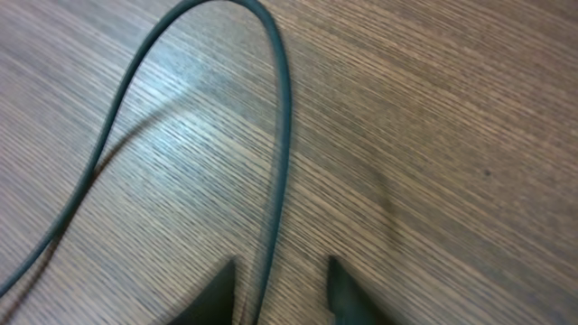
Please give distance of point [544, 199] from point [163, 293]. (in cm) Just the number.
17.7
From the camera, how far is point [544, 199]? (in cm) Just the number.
12.8
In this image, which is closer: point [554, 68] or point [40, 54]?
point [554, 68]
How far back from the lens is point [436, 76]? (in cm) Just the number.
14.7
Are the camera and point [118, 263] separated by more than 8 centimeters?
Yes
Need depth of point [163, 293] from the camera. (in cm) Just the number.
13.6
